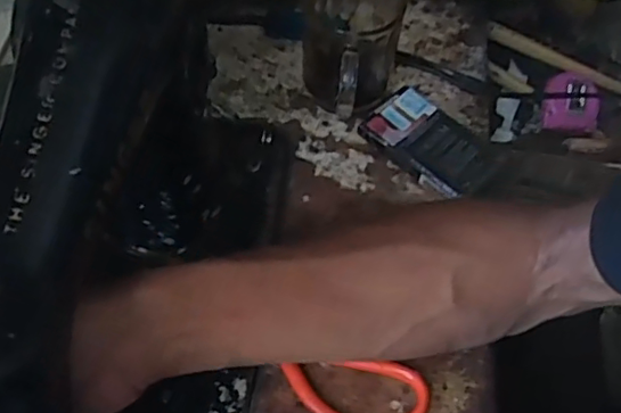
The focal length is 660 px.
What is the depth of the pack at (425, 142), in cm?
48.7
